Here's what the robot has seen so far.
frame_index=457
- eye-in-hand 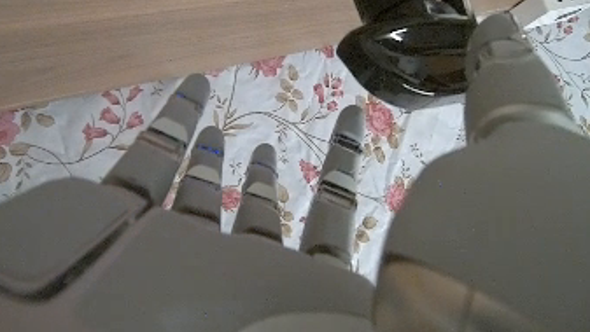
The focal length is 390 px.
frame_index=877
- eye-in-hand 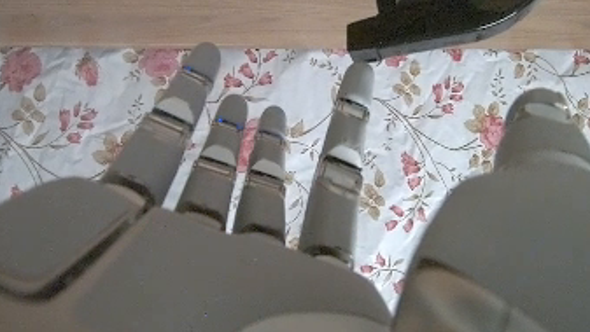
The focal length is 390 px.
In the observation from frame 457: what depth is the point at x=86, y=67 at 17.4 inches
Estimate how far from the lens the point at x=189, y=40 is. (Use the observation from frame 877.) 22.2 inches
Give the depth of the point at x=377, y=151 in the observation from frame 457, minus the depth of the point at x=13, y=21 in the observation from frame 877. 5.6 inches
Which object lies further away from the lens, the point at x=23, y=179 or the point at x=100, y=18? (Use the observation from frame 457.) the point at x=23, y=179
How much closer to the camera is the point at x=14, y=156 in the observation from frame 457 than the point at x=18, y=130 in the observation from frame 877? 3.1 inches
